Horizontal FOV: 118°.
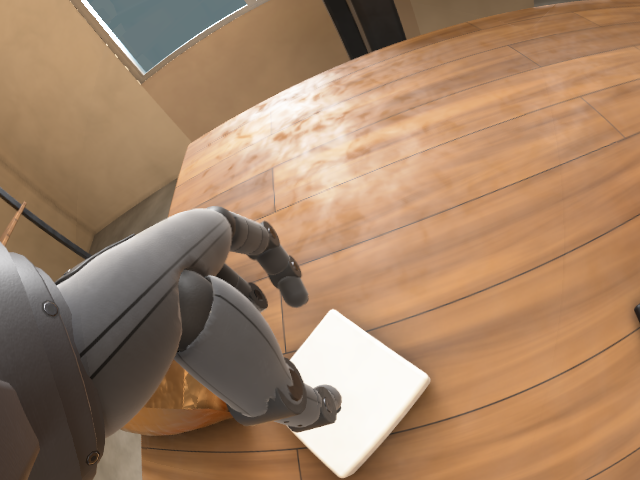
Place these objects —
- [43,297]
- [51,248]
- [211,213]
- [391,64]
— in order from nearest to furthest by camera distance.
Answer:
1. [43,297]
2. [211,213]
3. [391,64]
4. [51,248]

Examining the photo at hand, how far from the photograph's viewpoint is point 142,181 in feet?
7.54

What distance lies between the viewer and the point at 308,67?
180.8cm

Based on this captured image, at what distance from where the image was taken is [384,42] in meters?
0.64

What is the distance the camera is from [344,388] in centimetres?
21.2

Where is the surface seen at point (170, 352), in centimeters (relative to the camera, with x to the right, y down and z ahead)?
(-3.6, 2.7, 6.6)

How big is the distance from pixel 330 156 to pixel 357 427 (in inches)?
12.57

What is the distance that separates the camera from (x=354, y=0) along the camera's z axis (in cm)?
55.7

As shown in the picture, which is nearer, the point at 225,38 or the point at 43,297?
the point at 43,297

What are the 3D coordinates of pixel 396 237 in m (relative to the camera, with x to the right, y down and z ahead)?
(0.074, -0.002, 0.293)

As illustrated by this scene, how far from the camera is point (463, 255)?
0.25 meters

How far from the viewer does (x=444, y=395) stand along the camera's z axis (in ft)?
0.66

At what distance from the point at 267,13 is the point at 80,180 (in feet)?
6.81

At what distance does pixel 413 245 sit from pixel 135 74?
2158mm

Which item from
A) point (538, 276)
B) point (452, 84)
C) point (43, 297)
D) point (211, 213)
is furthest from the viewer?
point (452, 84)

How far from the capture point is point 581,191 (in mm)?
226

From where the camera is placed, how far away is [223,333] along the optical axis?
0.265ft

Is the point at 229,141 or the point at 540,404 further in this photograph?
the point at 229,141

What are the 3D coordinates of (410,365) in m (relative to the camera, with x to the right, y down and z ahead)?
(0.065, 0.090, 0.203)

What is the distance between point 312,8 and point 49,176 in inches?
101.00

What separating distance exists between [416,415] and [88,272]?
228 mm

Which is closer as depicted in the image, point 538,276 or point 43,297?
point 43,297
